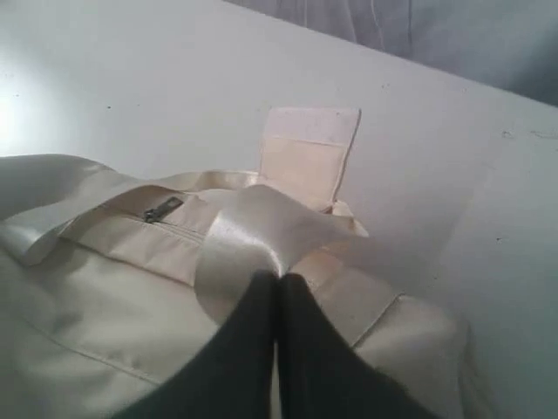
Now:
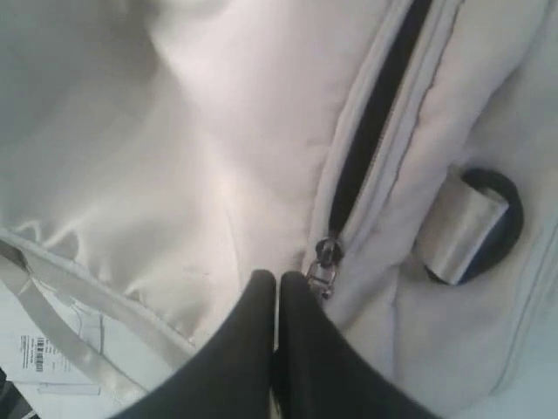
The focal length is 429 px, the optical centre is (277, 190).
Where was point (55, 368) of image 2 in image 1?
out of view
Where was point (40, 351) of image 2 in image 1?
out of view
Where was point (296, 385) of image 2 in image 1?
on the gripper
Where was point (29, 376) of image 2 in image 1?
out of view
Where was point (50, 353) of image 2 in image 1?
out of view
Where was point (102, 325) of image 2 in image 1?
out of view
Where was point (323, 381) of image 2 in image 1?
on the gripper
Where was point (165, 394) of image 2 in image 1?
on the gripper
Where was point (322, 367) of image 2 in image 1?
on the gripper
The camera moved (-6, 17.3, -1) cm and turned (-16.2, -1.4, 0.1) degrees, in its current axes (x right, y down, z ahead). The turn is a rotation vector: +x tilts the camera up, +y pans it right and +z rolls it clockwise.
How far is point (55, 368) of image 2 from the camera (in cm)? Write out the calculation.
In image 1: out of view, so can't triangulate
Depth ≈ 40.9 cm
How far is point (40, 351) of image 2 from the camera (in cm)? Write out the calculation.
In image 1: out of view, so can't triangulate
Depth ≈ 41.8 cm
